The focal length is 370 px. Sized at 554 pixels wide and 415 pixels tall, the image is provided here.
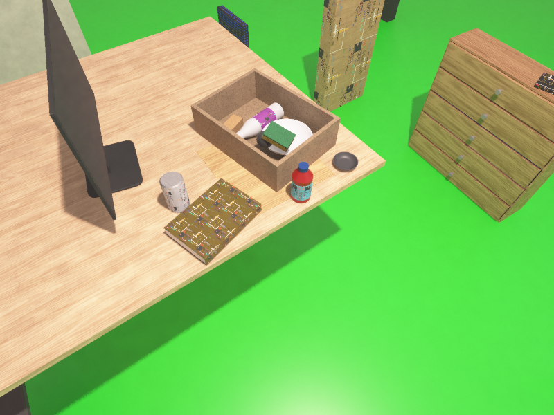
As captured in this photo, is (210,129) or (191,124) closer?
(210,129)

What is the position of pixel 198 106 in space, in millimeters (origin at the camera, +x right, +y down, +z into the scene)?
(-265, -342, 1263)

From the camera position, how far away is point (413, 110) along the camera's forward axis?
8.637 feet

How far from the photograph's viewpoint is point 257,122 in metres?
1.30

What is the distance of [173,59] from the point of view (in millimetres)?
1624

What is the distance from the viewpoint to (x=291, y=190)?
3.786 feet

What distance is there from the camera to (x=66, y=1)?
7.130ft

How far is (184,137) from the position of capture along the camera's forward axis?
133.3 cm

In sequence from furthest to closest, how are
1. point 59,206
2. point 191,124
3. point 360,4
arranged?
point 360,4 → point 191,124 → point 59,206

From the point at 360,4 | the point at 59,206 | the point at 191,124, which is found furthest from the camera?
the point at 360,4

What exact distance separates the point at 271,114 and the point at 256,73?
177 millimetres

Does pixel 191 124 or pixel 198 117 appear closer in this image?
pixel 198 117

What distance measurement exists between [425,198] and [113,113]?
1.69 m

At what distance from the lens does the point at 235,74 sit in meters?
1.56

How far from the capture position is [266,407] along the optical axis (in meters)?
1.52

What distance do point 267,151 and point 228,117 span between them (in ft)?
0.76

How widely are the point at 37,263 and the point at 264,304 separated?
100.7 cm

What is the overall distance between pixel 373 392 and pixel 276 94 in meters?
1.26

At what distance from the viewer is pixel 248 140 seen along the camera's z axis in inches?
52.05

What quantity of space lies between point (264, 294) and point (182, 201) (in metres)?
0.86

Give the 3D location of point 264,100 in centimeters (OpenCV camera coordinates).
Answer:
(-4.6, -41.0, 143.6)

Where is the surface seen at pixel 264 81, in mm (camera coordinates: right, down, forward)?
(-44, -461, 1365)
